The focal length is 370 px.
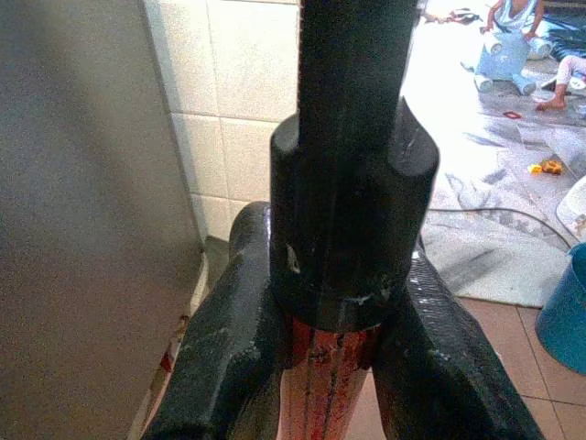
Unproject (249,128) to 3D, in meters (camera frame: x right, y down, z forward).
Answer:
(-0.109, -0.205, 0.874)

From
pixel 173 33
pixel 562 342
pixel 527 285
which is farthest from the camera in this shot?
pixel 527 285

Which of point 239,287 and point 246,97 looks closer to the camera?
point 239,287

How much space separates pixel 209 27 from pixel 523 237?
120.6cm

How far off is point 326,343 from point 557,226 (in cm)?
158.9

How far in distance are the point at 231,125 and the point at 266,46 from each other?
0.206 meters

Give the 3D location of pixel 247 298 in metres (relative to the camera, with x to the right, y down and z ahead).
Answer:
(-0.008, 0.014, 0.063)

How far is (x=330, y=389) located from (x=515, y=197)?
1643 mm

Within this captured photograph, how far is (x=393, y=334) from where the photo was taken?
66 millimetres

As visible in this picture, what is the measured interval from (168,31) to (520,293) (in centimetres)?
117.3

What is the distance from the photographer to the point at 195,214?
3.583 feet

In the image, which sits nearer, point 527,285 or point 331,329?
point 331,329

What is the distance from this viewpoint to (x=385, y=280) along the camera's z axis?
0.200 feet

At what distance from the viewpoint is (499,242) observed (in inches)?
50.72

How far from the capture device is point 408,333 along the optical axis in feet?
0.203

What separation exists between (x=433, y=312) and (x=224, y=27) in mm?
794

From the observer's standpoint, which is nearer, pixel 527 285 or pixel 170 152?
pixel 170 152

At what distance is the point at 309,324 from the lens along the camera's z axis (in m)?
0.065

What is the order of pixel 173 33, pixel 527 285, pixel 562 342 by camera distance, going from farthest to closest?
pixel 527 285, pixel 562 342, pixel 173 33

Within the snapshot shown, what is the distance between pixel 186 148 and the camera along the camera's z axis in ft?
3.105

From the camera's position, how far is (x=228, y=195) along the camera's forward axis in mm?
1023

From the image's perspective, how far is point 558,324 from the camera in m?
0.935

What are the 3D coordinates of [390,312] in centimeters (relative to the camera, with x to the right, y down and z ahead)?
(1.7, 1.7, 6.6)
